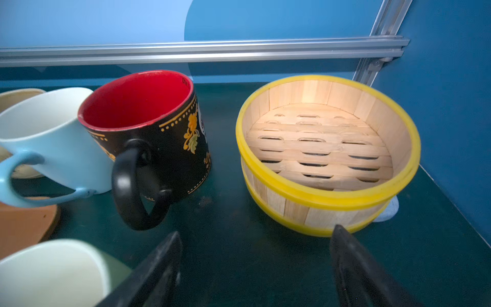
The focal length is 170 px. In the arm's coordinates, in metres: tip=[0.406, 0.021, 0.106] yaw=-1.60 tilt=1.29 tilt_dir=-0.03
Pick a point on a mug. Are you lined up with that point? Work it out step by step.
Mug: at (154, 156)
Where the gripper would land if lowered straight down: (247, 282)
Error right in the picture ≈ -0.086 m
Error up in the picture ≈ 0.074 m
Picture right, in the arm's axes = (cos(yaw), sin(yaw)) = (cos(-1.60), sin(-1.60)) = (-0.029, -1.000)
Picture up, in the arm's axes = (-sin(yaw), cos(yaw)) = (1.000, -0.029)
Move = error right · picture right + error up · picture up = -0.086 · (-0.029, -1.000) + 0.074 · (1.000, -0.029) = (0.076, 0.084) m
New position = tip + move = (0.406, 0.021) + (0.076, 0.084) = (0.482, 0.105) m
Distance to move = √(0.076² + 0.084²) = 0.113 m
Lined up (within 0.02 m)? 0.113 ≥ 0.02, so no
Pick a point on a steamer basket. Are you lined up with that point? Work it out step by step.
Steamer basket: at (330, 143)
Where the gripper would land if lowered straight down: (247, 282)
Error right in the picture ≈ 0.100 m
Error up in the picture ≈ 0.119 m
Picture right, in the arm's axes = (cos(yaw), sin(yaw)) = (cos(-1.60), sin(-1.60)) = (-0.029, -1.000)
Picture up, in the arm's axes = (-sin(yaw), cos(yaw)) = (1.000, -0.029)
Move = error right · picture right + error up · picture up = 0.100 · (-0.029, -1.000) + 0.119 · (1.000, -0.029) = (0.116, -0.103) m
New position = tip + move = (0.406, 0.021) + (0.116, -0.103) = (0.522, -0.082) m
Distance to move = √(0.116² + (-0.103)²) = 0.155 m
Lined up (within 0.02 m)? 0.155 ≥ 0.02, so no
